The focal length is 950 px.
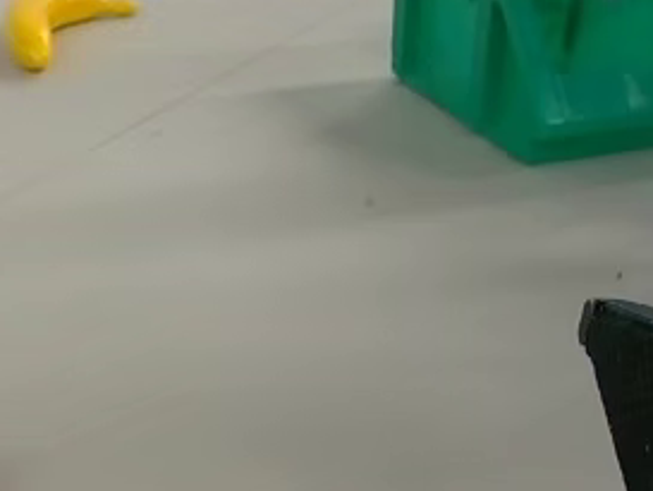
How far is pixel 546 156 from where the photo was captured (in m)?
0.45

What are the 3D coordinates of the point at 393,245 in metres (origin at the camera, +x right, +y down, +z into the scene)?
(0.025, 0.000, 0.377)

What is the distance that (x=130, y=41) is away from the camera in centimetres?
63.8

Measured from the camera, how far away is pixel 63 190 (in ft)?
1.38

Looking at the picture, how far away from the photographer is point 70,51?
24.45 inches

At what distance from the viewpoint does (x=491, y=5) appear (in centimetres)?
42.2

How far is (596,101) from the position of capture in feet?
1.45

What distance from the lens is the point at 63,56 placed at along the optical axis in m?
0.61

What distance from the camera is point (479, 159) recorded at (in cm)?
45.9

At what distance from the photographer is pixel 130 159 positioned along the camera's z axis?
454 mm
